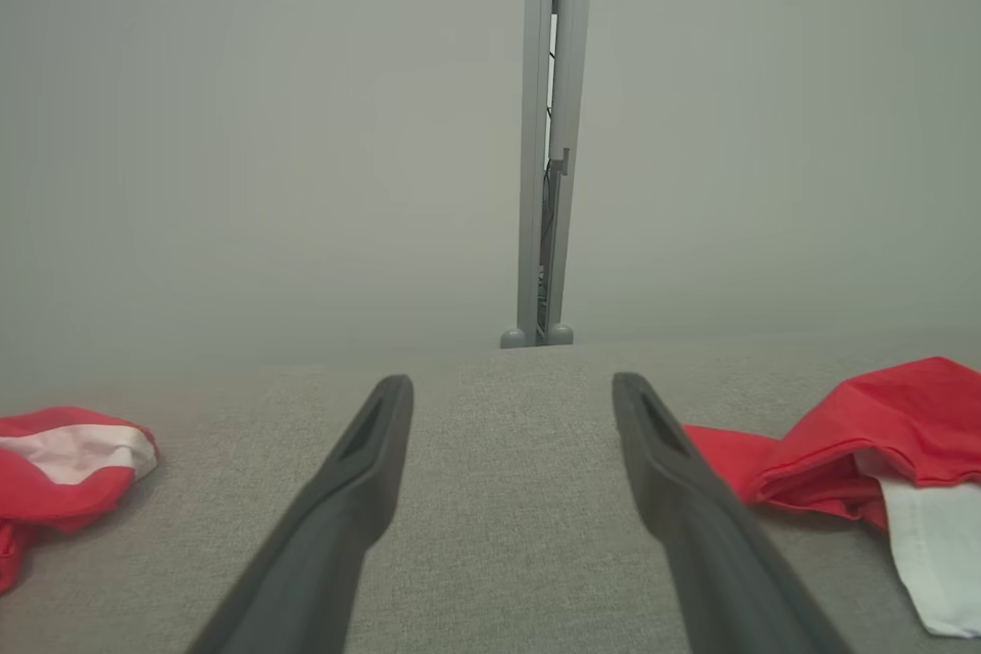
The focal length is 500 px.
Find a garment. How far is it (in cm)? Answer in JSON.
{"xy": [968, 465], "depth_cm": 25.6}
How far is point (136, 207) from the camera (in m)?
0.603
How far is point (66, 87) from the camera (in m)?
0.527
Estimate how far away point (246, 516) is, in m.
0.283
